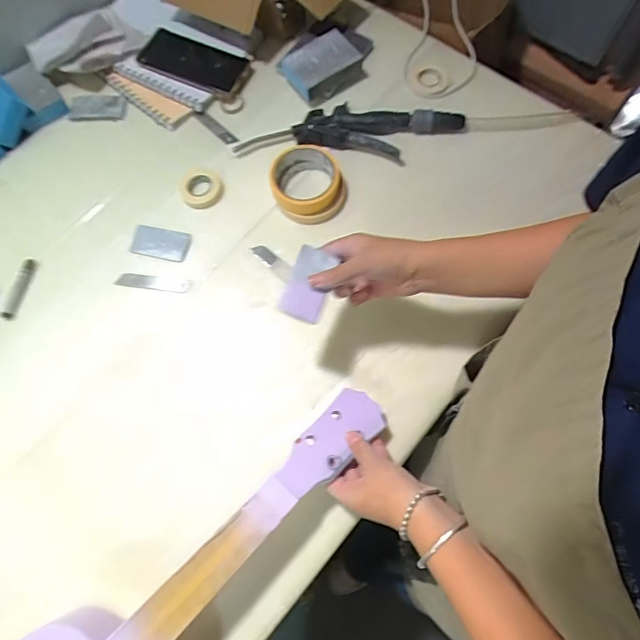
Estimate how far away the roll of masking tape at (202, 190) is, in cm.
61.2
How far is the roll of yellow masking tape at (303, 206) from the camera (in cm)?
59.1
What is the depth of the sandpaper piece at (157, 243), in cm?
60.2
